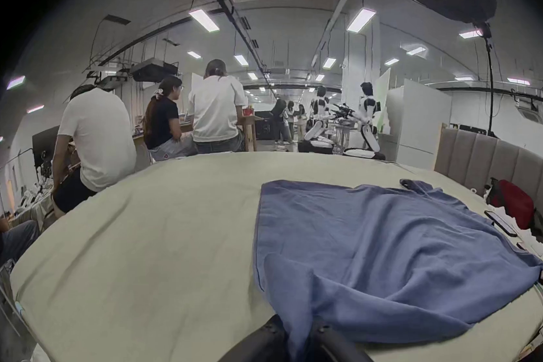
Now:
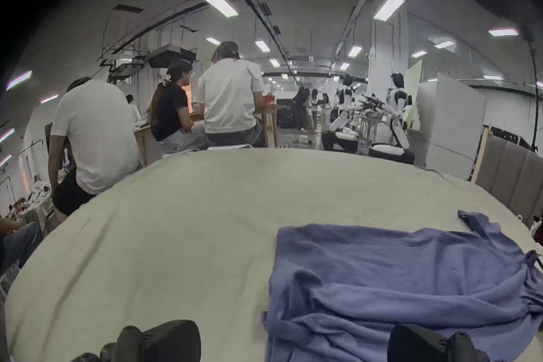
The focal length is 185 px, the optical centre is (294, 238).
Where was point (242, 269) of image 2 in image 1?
[239, 202]
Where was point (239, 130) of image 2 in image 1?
[224, 139]
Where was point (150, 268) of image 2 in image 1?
[176, 209]
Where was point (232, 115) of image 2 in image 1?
[218, 126]
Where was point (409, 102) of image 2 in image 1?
[378, 108]
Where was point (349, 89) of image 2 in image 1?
[322, 99]
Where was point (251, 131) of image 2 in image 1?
[234, 140]
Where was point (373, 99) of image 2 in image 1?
[344, 107]
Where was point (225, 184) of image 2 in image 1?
[220, 172]
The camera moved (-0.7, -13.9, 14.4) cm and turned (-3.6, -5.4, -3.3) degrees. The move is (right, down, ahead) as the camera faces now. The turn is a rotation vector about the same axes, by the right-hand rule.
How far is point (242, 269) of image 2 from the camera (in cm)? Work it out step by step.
In image 1: (239, 202)
Lens distortion: small
Without the rotation = (239, 202) rotated by (3.6, 5.4, 3.3) degrees = (259, 188)
Shift in y = 188 − 269 = -81 px
Pixels from centre = 188 − 238 = -50 px
Depth = (focal length × move down − pixels from centre × move ahead) / shift = (185 × (-13.9) − (-50) × 14.4) / (-81) = (-2571.5 − (-720)) / (-81) = -1851.5 / (-81) = 22.9 cm
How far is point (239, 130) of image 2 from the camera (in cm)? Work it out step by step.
In image 1: (224, 139)
Lens distortion: too large to triangulate
Depth by eye ≈ 104.5 cm
